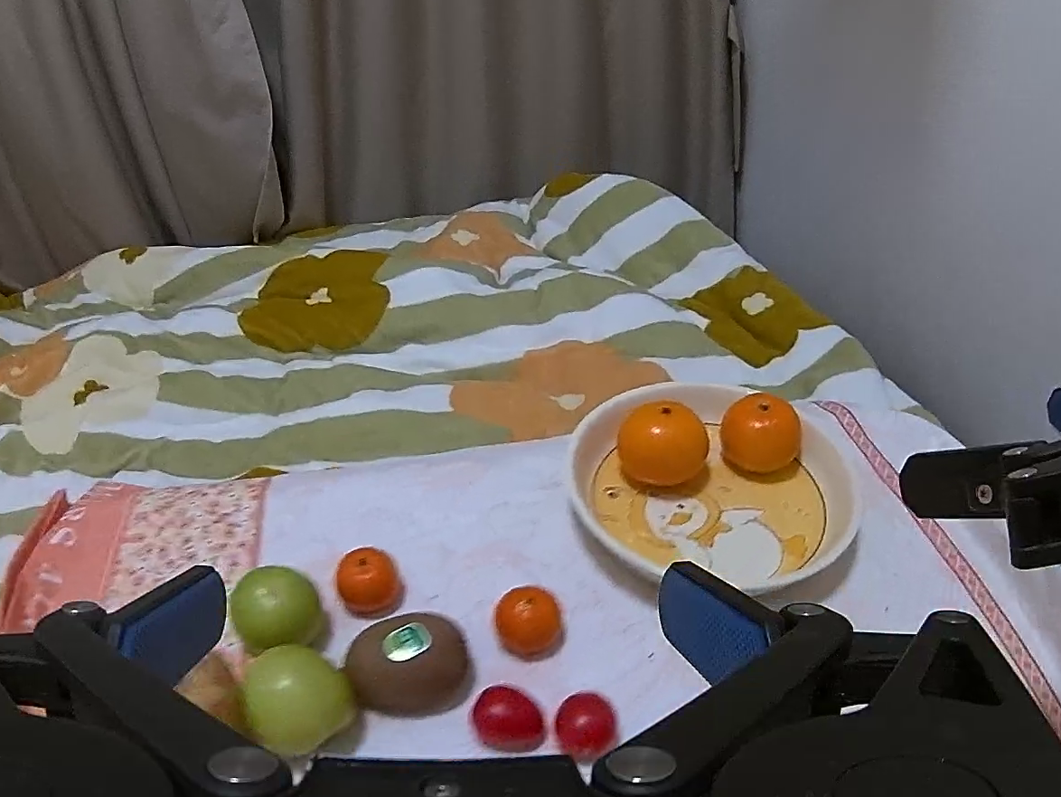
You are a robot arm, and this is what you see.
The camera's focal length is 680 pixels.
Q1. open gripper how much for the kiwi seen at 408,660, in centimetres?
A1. Somewhere near 6.4cm.

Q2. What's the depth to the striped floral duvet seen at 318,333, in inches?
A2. It's 40.4in away.

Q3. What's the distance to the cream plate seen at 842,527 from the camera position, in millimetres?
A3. The camera is 358mm from the cream plate seen at 842,527.

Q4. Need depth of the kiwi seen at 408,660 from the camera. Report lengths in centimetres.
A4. About 31.7cm.

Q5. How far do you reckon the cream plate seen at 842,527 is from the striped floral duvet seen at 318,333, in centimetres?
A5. approx 82.0cm

